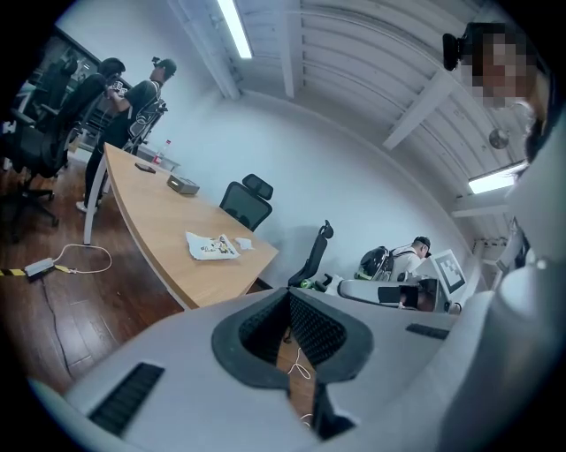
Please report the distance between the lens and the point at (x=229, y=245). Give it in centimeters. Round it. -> 47
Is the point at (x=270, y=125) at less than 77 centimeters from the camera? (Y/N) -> N
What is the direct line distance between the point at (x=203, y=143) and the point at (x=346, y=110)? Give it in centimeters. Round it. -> 244
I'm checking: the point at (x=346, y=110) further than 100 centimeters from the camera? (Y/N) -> Y
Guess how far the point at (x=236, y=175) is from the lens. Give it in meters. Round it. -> 1.85
